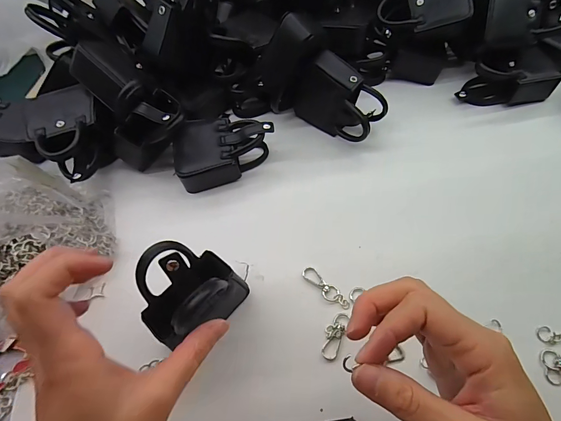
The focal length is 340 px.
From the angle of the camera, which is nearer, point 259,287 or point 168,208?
point 259,287

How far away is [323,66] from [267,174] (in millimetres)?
131

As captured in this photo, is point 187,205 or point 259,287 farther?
point 187,205

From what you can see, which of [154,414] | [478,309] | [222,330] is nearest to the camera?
[154,414]

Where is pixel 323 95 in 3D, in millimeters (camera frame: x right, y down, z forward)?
(48, -127, 368)

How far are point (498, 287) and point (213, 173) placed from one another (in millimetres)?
301

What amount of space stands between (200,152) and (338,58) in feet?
0.588

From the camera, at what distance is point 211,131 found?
0.372 meters

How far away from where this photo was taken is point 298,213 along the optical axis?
0.374 m

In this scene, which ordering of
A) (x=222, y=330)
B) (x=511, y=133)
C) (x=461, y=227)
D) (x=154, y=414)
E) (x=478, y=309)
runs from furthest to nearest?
(x=511, y=133), (x=461, y=227), (x=478, y=309), (x=222, y=330), (x=154, y=414)

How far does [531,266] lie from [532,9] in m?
0.283

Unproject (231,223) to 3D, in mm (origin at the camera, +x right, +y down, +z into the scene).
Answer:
(-52, 14, 361)

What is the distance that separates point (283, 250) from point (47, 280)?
209 millimetres

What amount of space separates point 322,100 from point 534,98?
0.868 feet

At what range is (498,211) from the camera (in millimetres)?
341

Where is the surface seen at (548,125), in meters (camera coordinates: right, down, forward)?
(0.316, -0.100, 0.379)

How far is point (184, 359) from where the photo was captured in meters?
0.200

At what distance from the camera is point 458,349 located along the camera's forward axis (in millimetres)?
158

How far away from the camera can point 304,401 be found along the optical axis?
28.3 centimetres

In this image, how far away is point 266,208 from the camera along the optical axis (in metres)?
0.373

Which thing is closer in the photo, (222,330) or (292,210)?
(222,330)

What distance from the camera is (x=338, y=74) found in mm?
353

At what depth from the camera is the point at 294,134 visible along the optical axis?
406 millimetres
